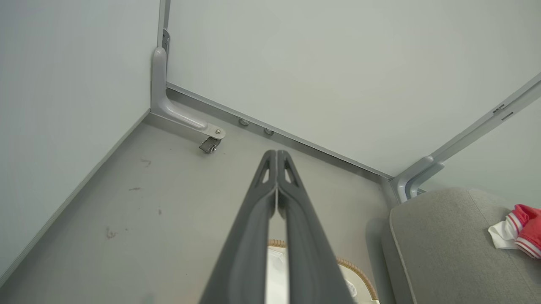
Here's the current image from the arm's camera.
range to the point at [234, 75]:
59.7 centimetres
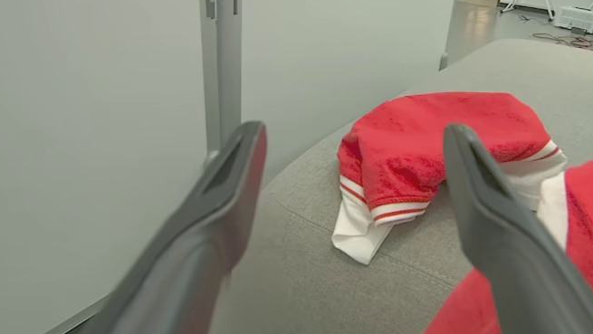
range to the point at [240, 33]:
72.1 centimetres
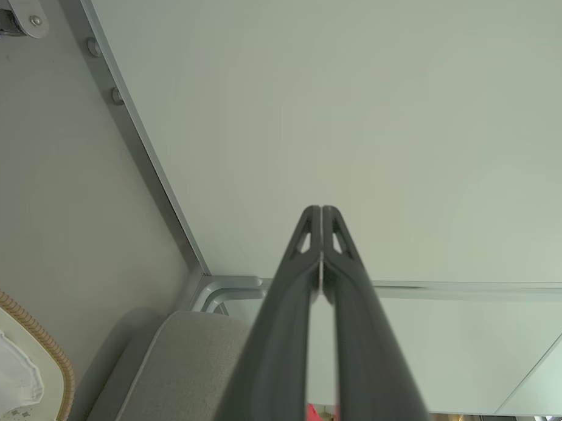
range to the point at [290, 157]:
62.2 centimetres
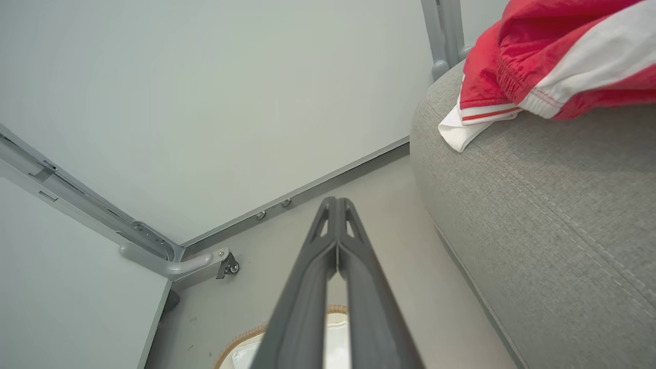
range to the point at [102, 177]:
65.0 centimetres
